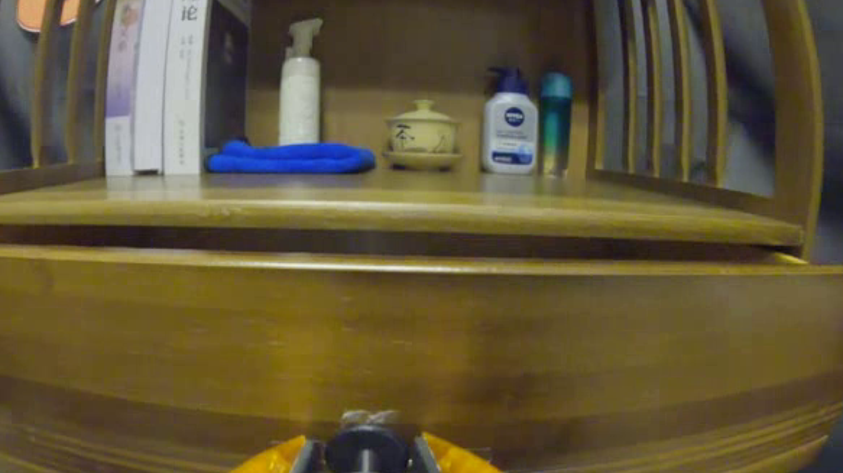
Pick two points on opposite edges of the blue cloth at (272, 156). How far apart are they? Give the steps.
Actual span ≈ 14.8 cm
Edges: (213, 156), (372, 156)
Span in pixels = 372 − 213 = 159 px
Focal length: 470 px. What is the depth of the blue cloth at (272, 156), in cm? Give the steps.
Distance = focal length × actual span / span in pixels = 470 × 14.8 / 159 = 43.7 cm
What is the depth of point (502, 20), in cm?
49.7
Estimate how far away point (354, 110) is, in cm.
53.6
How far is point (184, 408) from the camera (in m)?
0.146
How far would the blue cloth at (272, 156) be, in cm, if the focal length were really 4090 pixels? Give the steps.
Distance = focal length × actual span / span in pixels = 4090 × 14.8 / 159 = 380.7 cm
